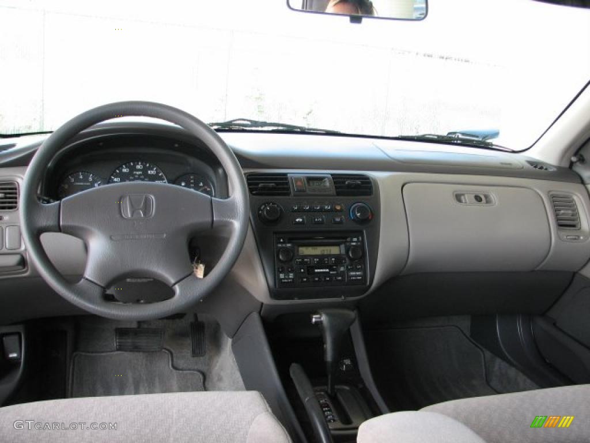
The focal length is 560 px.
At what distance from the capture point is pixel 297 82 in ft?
8.29

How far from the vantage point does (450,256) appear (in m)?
2.32

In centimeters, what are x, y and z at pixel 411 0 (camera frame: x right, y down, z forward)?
(45, -85, 217)

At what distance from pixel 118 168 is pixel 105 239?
427 mm

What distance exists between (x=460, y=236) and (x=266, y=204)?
83 cm

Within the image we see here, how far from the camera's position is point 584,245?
252 cm

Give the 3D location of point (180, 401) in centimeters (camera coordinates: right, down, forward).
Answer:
(-29, 46, 144)

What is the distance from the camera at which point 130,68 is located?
2266mm

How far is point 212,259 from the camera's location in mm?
2006

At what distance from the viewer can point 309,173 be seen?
2.16 m

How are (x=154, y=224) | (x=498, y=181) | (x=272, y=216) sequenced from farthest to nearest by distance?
1. (x=498, y=181)
2. (x=272, y=216)
3. (x=154, y=224)

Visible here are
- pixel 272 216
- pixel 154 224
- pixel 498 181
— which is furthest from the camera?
pixel 498 181

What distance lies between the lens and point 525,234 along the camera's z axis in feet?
7.85

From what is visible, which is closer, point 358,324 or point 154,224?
point 154,224

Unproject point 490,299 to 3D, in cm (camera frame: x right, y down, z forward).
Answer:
(92, 36, 264)

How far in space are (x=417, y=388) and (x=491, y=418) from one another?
4.40 ft

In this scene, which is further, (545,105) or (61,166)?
(545,105)

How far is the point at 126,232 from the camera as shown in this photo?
1640 millimetres

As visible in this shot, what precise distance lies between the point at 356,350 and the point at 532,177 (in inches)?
44.7

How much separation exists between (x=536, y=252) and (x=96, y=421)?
1892 millimetres

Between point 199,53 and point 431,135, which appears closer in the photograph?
point 199,53

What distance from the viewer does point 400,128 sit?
2.80 m

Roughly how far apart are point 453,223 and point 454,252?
120 mm
